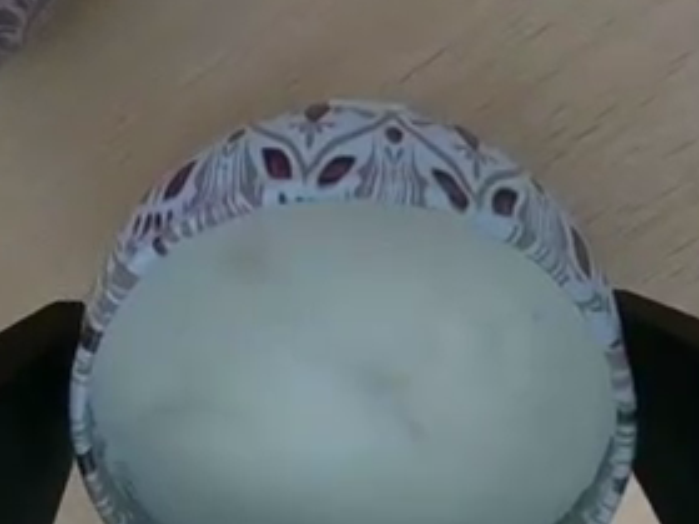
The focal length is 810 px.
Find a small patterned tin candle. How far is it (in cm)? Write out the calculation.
Position in the image: (348, 390)
Endpoints: (76, 363), (627, 363)
Span in the image = 627 − 76 = 551 px
True span ≈ 5.8 cm
Distance from the camera = focal length × true span ÷ span in the image = 810 × 5.8 ÷ 551 = 8.5 cm
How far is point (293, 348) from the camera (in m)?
0.086
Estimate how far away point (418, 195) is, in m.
0.077
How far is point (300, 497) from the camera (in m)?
0.092
